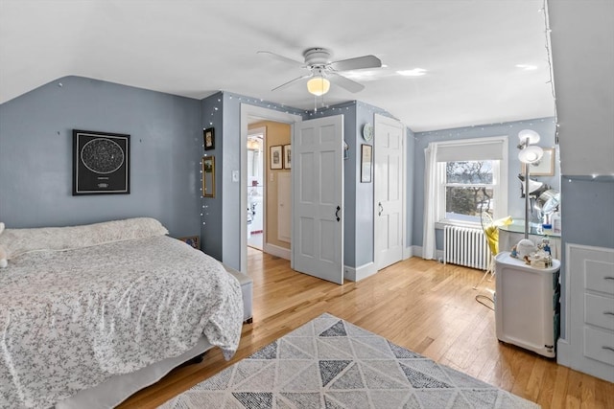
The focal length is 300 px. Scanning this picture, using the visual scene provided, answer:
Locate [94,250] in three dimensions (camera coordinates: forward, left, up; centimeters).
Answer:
(247, 176, -38)

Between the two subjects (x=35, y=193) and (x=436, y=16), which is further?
(x=35, y=193)

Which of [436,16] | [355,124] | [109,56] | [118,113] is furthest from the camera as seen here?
[355,124]

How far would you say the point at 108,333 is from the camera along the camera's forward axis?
1.71 meters

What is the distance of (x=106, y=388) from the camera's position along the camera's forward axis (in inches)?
69.1

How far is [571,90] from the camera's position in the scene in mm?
1547

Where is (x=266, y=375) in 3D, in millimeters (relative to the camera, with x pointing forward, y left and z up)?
(2041, 279, -1177)

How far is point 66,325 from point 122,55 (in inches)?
79.9

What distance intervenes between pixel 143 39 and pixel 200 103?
5.41ft

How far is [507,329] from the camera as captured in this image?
2404 mm

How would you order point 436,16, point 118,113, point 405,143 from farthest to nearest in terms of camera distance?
point 405,143 → point 118,113 → point 436,16

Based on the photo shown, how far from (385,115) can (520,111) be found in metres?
1.65

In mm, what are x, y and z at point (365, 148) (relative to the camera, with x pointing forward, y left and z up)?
(3949, -770, 738)

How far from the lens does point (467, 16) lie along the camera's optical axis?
5.94 feet

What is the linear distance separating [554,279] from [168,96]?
4144 mm

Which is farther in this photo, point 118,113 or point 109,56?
point 118,113

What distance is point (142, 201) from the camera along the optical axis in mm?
3344

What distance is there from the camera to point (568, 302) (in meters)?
2.15

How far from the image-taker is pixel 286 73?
9.16 feet

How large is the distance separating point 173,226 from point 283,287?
1531mm

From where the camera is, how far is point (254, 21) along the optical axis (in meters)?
1.88

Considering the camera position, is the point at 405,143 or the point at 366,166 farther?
the point at 405,143

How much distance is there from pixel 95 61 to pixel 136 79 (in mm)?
483
